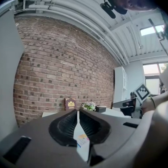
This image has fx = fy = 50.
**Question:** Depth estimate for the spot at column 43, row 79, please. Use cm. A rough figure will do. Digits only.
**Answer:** 47

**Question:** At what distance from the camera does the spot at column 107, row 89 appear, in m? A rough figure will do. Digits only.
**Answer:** 1.31

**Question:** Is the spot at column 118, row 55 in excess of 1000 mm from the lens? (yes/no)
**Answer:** Yes

